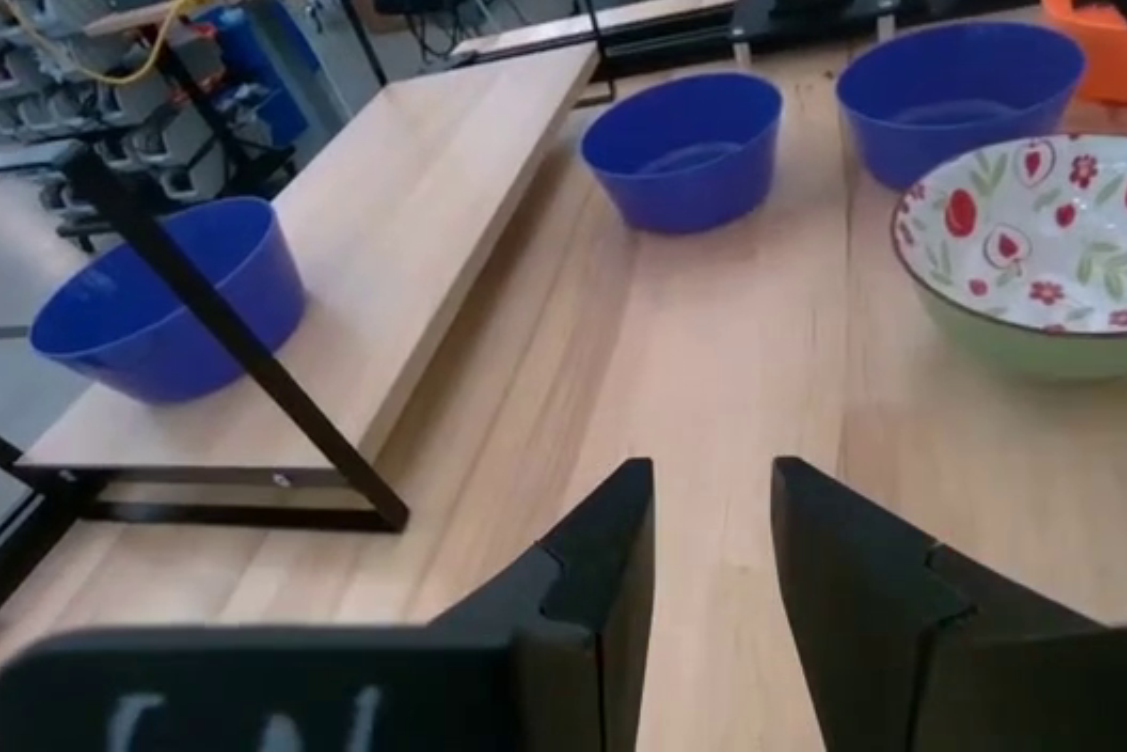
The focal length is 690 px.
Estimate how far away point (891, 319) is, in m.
0.314
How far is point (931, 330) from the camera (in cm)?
30.3
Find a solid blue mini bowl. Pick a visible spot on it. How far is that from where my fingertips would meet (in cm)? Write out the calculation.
Where the fingertips would meet: at (718, 497), depth ~ 11.0 cm
Solid blue mini bowl: at (959, 88), depth ~ 40.9 cm
Ahead = object depth - fingertip depth = 40.9 - 11.0 = 29.9 cm
Right of the fingertips ~ 17.1 cm
Down from the fingertips ~ -19.0 cm
Total distance = sqrt(ahead**2 + right**2 + down**2) = sqrt(29.9**2 + 17.1**2 + (-19.0)**2) = 39.3 cm
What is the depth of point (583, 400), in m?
0.327
